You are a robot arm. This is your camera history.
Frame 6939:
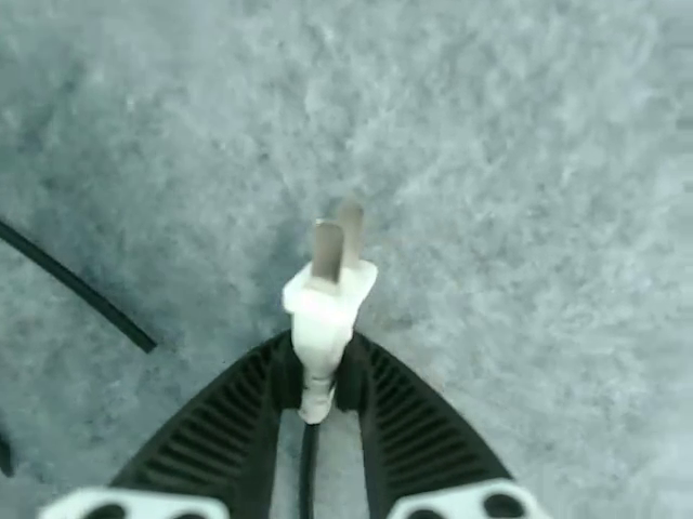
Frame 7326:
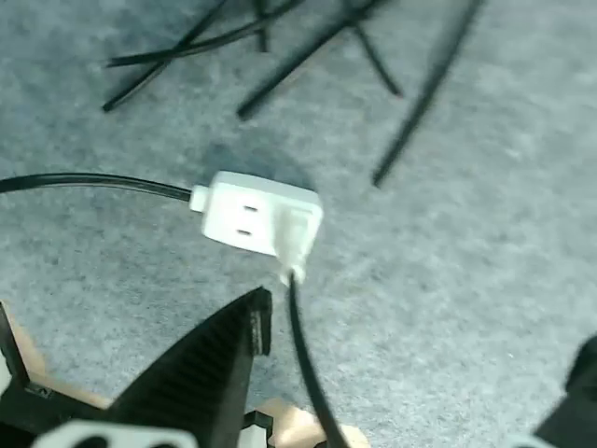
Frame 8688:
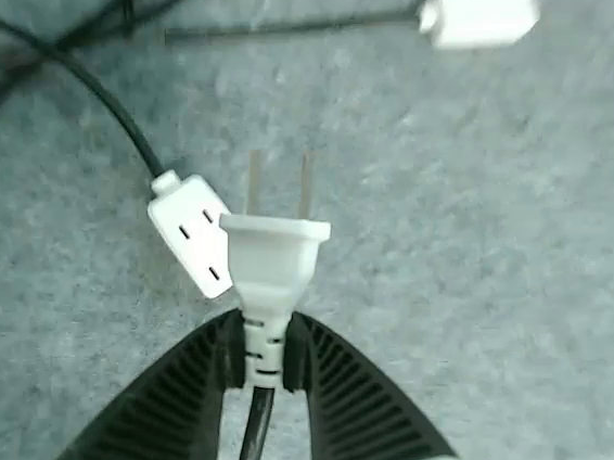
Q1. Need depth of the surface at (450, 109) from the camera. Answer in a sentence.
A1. It's about 25.1 cm away.

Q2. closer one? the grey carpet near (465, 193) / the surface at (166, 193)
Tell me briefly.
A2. Closer: the surface at (166, 193)

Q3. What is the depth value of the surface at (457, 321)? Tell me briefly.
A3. Around 24.2 cm.

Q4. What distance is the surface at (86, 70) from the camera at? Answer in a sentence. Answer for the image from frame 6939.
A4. I'd estimate 10.4 cm.

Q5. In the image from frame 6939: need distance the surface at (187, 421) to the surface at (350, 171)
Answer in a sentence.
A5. I get 5.8 cm.

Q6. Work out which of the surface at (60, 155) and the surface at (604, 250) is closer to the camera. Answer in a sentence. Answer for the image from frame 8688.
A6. It's the surface at (60, 155).

